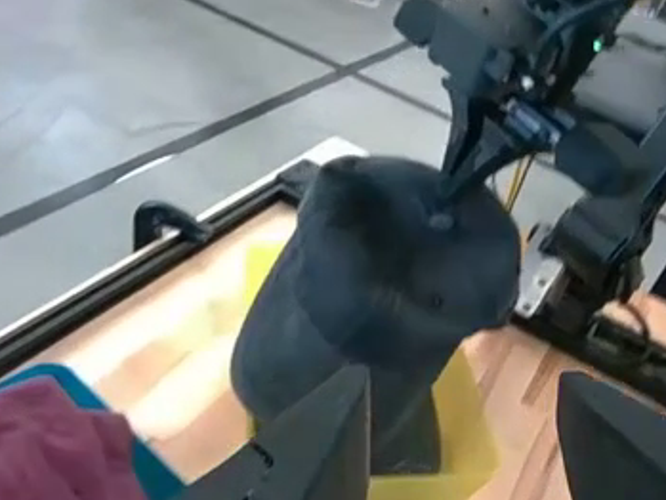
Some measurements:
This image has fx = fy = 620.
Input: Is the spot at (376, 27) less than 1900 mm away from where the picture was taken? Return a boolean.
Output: false
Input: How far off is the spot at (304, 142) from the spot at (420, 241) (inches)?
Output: The distance is about 92.6 in.
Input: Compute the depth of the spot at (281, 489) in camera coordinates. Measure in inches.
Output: Approximately 2.5 in.
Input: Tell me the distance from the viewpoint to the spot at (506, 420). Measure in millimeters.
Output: 554 mm from the camera.
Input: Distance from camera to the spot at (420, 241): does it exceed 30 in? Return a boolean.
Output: false
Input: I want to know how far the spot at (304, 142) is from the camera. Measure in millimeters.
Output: Its depth is about 2711 mm.
